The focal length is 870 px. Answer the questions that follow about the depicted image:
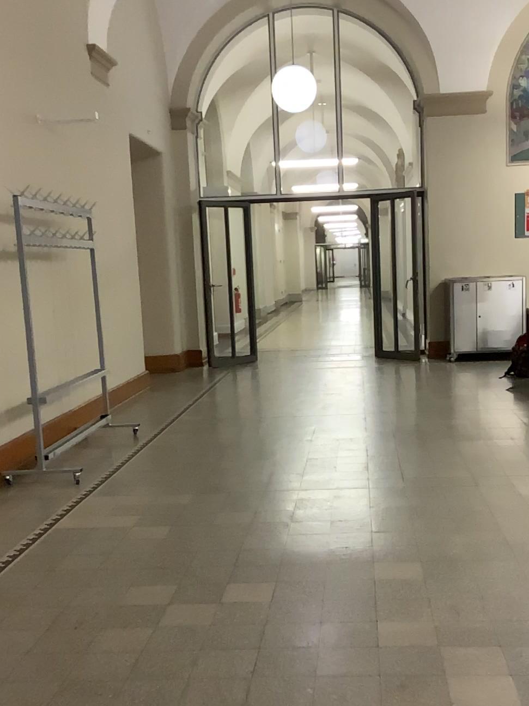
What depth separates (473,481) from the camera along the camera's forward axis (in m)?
4.77

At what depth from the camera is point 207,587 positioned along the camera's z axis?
347cm

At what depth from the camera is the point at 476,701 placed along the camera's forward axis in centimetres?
246

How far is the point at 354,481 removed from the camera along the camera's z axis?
490cm

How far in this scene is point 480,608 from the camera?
3109 millimetres

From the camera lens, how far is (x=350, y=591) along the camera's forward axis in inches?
132

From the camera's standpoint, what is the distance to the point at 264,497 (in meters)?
4.68

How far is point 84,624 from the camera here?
317 cm

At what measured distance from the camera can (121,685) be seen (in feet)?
8.82
